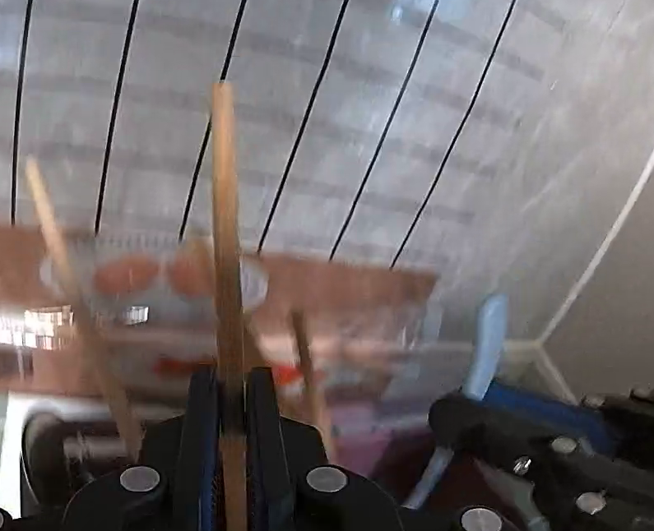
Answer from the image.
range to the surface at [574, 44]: 0.230 m.
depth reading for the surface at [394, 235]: 0.272 m.
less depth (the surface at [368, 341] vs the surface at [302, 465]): The surface at [302, 465].
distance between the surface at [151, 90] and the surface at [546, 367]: 0.356 m.
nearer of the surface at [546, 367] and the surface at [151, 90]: The surface at [151, 90].
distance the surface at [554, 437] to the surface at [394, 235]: 0.159 m.
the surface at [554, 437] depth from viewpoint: 0.130 m.
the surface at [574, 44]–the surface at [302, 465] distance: 0.250 m.
